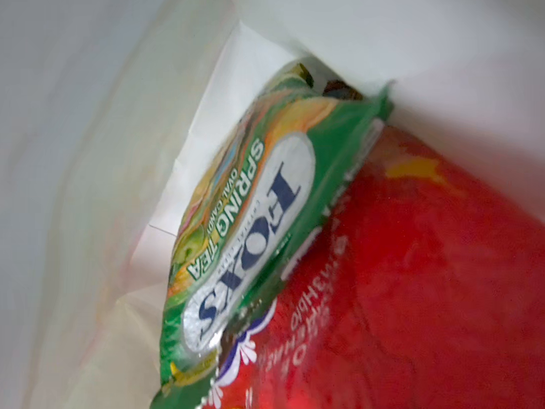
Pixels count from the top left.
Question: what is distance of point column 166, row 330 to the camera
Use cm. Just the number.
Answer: 17

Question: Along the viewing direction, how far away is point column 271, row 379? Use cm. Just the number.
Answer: 11

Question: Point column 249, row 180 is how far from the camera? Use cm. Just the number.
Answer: 16

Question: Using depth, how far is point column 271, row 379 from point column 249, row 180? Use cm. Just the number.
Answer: 8

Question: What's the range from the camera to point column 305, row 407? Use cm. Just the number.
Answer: 9

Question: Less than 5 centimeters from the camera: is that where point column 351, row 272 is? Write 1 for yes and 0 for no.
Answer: 0

